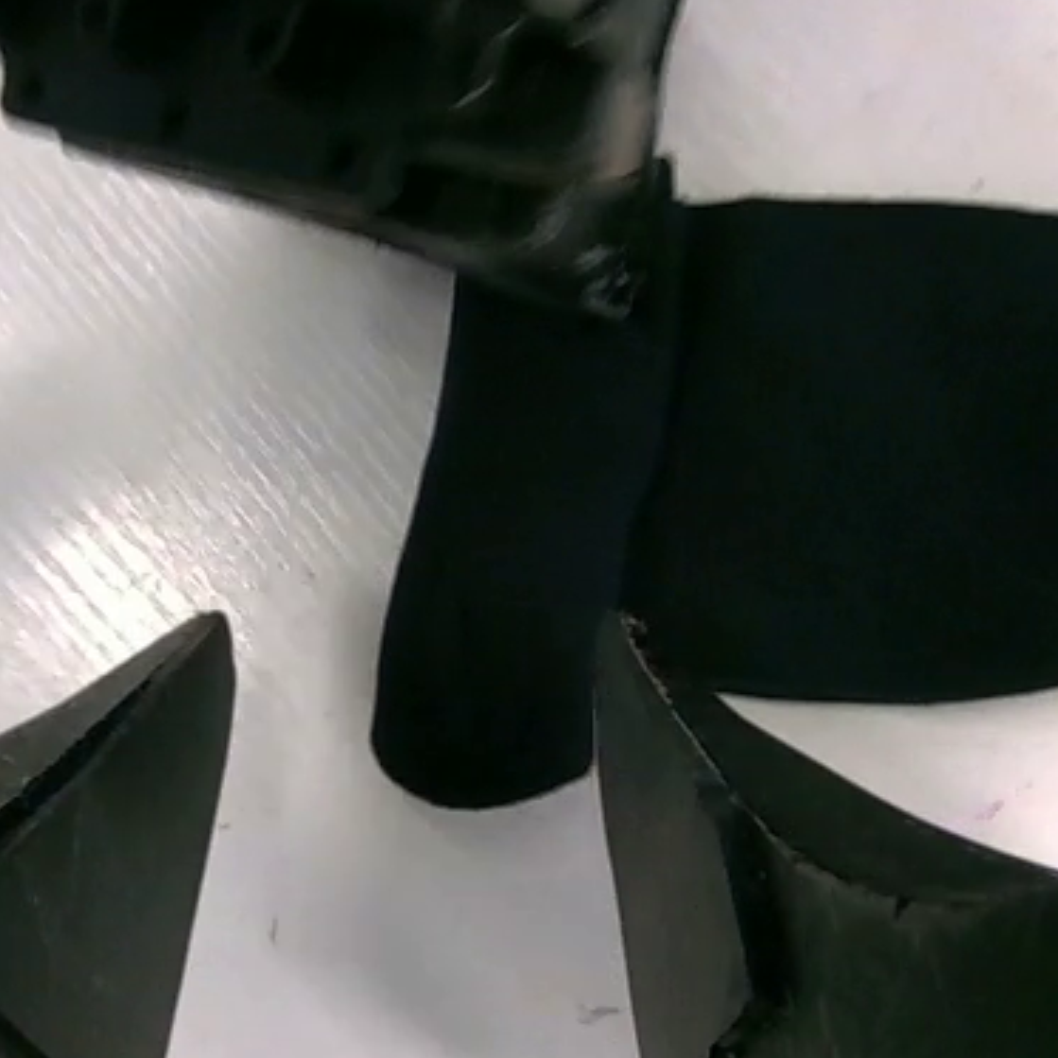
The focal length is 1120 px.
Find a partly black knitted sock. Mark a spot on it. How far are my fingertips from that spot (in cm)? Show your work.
Where the fingertips would meet: pixel (408, 649), depth ≈ 14.9 cm
Partly black knitted sock: pixel (988, 452), depth ≈ 19.2 cm
Forward = object depth - fingertip depth = 19.2 - 14.9 = 4.3 cm
Right of the fingertips ≈ 9.9 cm
Down from the fingertips ≈ -2.9 cm
Straight-line distance = √(forward² + right² + down²) = √(4.3² + 9.9² + (-2.9)²) = 11.2 cm
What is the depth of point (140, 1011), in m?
0.11
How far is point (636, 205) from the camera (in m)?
0.17
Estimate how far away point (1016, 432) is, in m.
0.19
